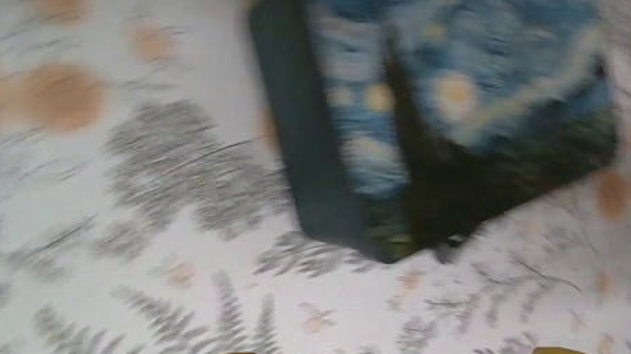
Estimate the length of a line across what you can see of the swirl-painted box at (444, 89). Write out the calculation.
True span ≈ 17.8 cm
Endpoints: (273, 115), (606, 66)
Span in pixels = √((606 − 273)² + (115 − 66)²) = 337 px
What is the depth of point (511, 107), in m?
0.25
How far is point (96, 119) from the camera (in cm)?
22.8
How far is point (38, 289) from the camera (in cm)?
21.6
